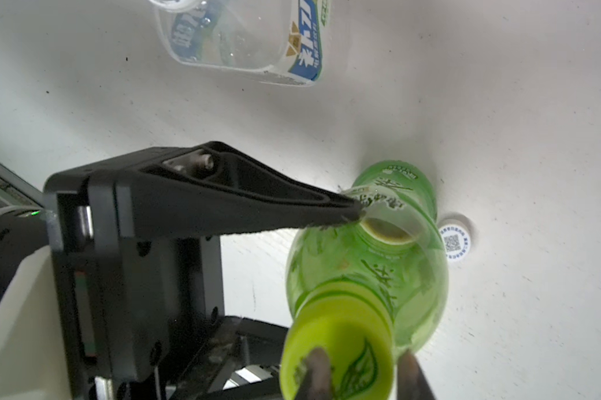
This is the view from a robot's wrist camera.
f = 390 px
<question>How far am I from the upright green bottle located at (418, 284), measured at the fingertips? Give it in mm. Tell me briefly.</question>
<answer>Around 55 millimetres, I'd say.</answer>
